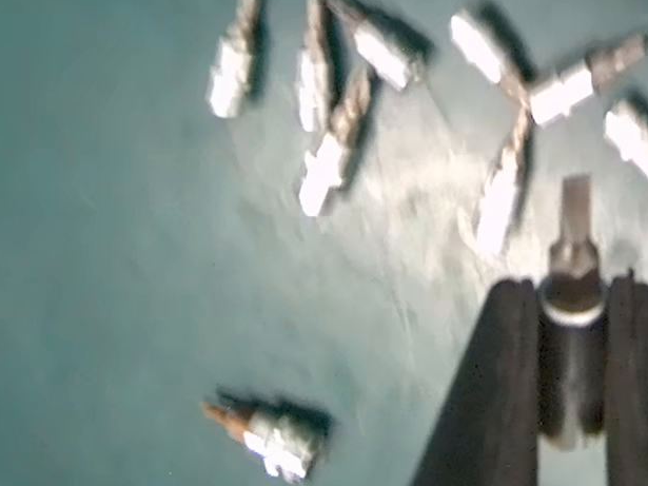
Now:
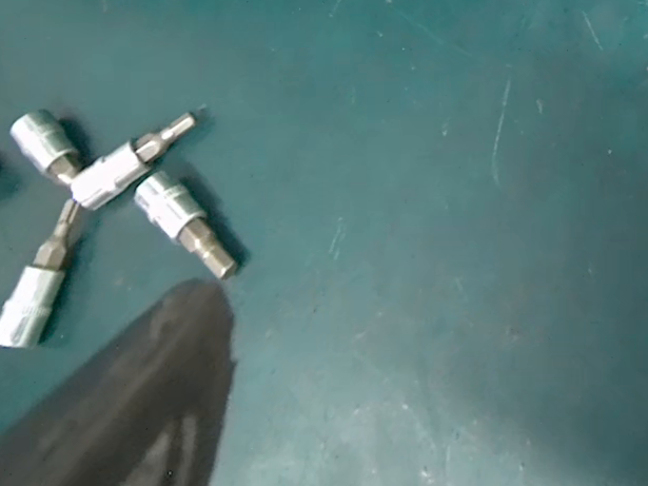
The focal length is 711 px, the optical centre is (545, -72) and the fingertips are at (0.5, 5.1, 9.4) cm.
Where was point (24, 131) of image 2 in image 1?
[462, 32]
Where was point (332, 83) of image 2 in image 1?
out of view
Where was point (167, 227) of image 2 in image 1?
[645, 169]
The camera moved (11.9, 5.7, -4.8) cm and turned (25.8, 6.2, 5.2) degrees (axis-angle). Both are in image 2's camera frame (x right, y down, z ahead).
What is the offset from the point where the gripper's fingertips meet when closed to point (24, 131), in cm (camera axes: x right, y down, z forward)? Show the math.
In image 1: (462, 32)
Lens distortion: small
With the camera's turn undone = (462, 32) rotated by (-25.8, -6.2, -5.2) degrees = (385, 430)
Shift in x = 385 − 24 = 361 px
Pixels from centre = 385 − 545 = -160 px
Depth = (focal length × move right − pixels from centre × move ahead) ÷ shift = (711 × 11.9 − (-160) × (-4.8)) ÷ 361 = (8460.9 − 768) ÷ 361 = 7692.9 ÷ 361 = 21.3 cm
Right of the camera ≈ -15.7 cm
Down from the camera ≈ 5.7 cm
Offset = (right, down, depth) − fingertips = (-15.7, 5.7, 21.3) − (0.5, 5.1, 9.4) = (-16.2, 0.6, 11.9) cm
Between the fingers? no
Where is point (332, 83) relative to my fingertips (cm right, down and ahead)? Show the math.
In image 1: out of view, so can't triangulate
Depth ≈ 21.6 cm
Right of the camera ≈ -6.5 cm
Down from the camera ≈ 4.4 cm
Offset = (right, down, depth) − fingertips = (-6.5, 4.4, 21.6) − (0.5, 5.1, 9.4) = (-7.0, -0.7, 12.2) cm
Between the fingers? no
